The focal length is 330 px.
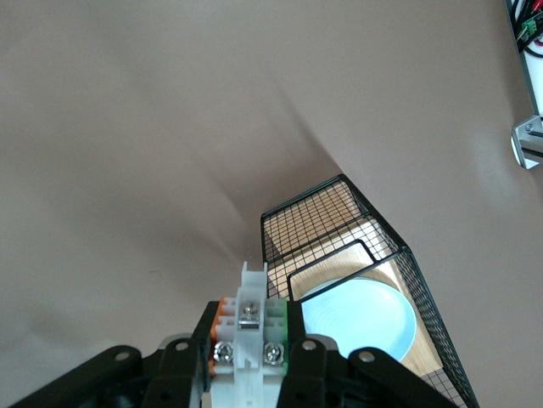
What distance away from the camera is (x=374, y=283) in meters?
0.426

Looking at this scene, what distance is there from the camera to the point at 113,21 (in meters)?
0.446

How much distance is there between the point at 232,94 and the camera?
0.489 m

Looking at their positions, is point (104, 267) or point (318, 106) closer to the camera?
point (318, 106)

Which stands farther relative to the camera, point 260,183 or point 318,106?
point 260,183

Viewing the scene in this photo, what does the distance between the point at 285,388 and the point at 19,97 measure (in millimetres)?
578

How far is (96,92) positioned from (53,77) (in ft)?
0.195

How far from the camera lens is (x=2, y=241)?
55.7 cm

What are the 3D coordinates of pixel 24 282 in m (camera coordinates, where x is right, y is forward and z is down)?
(-0.451, 0.588, 0.135)

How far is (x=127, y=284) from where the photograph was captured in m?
0.600

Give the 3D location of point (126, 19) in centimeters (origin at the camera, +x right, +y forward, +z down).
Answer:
(-20.2, 44.6, -25.7)

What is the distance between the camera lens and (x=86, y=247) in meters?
0.569

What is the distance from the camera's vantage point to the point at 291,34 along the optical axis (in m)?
0.463

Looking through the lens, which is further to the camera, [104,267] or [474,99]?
[104,267]

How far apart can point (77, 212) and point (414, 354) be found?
0.580 metres

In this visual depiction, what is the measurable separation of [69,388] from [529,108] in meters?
0.665

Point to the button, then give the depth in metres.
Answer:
(251,324), 0.124 metres

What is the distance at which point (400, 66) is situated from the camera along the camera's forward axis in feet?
1.595
